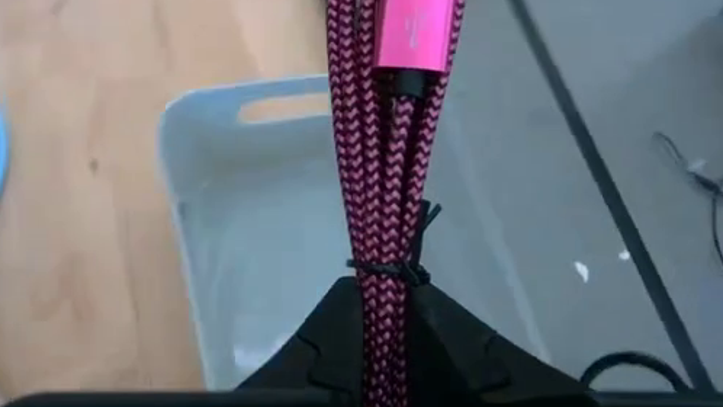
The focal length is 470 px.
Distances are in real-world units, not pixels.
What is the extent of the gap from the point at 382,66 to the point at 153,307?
202 mm

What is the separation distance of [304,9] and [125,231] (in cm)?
20.4

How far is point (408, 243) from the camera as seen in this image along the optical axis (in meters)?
0.095

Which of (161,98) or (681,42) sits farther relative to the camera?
(681,42)

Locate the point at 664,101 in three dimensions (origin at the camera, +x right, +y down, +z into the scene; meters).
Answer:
(0.901, -0.305, 1.464)

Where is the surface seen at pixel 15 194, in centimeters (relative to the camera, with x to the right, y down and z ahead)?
(-18.5, -0.5, 23.8)

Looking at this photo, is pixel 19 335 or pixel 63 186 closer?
pixel 19 335

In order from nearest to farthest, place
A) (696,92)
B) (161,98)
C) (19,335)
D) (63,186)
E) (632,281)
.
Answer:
1. (19,335)
2. (63,186)
3. (161,98)
4. (632,281)
5. (696,92)

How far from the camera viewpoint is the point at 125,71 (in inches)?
11.17

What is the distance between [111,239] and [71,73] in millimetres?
109

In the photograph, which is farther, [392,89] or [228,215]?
[228,215]

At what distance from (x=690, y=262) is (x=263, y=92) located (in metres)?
1.424

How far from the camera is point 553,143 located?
1.273 m

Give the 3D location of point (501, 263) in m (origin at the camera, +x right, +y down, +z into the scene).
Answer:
(0.087, 0.038, 0.300)

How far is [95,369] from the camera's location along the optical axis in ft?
0.721

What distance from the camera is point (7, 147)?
0.246 meters

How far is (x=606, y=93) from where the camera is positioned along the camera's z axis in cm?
139.9

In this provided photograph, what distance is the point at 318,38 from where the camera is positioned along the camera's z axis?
33.8cm

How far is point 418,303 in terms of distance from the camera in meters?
0.086

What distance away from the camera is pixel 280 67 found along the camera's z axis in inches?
12.58

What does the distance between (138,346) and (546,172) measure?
117.0cm

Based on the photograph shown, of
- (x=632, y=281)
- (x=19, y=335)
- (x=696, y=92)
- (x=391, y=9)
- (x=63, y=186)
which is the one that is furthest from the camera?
(x=696, y=92)
